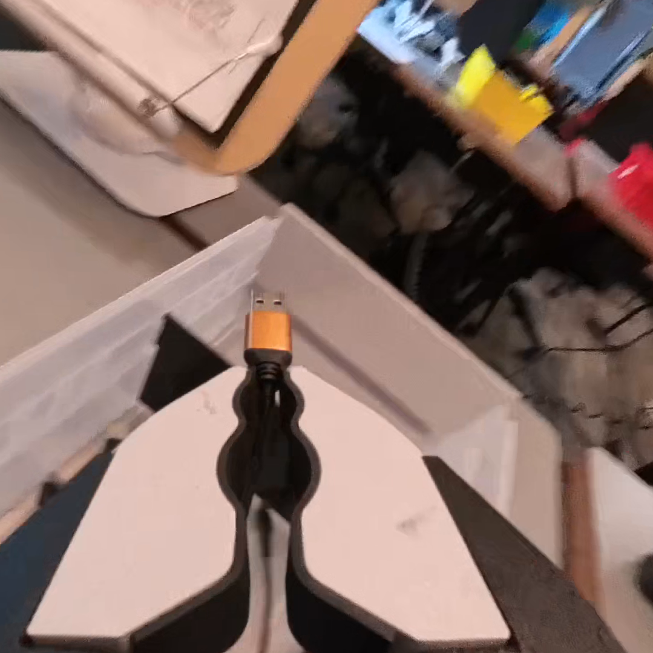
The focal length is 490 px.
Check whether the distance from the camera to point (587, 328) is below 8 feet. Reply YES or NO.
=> NO
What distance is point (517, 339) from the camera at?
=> 8.5 feet
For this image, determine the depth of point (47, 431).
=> 0.7 feet
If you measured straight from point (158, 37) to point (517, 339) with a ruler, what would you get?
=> 8.2 feet
